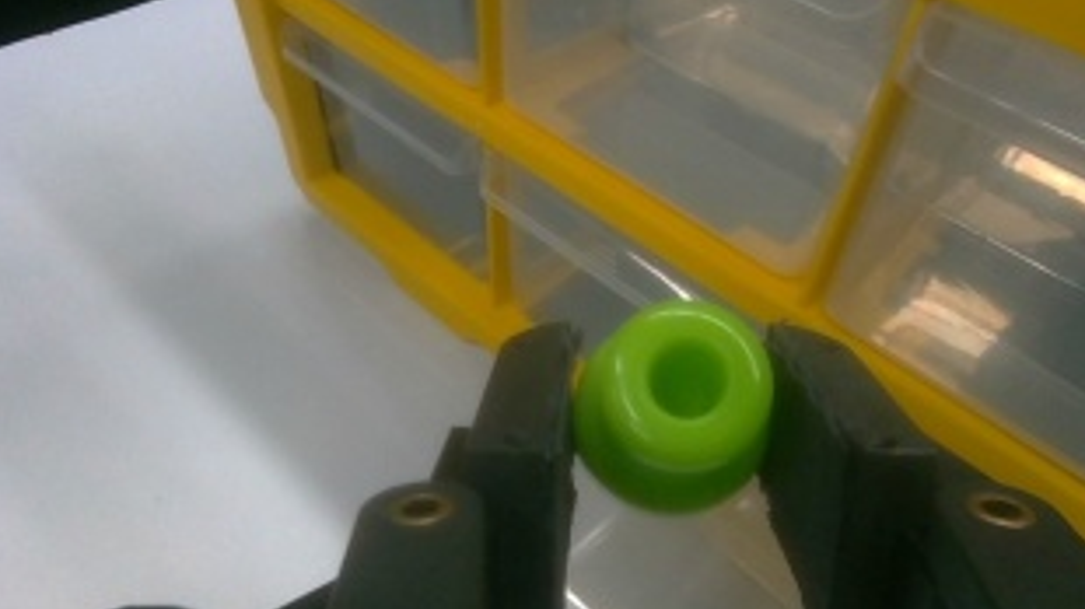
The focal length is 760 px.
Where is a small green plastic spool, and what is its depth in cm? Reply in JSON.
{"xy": [677, 376], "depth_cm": 9.3}
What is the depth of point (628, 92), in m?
0.208
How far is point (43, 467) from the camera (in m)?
0.281
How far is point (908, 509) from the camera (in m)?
0.072
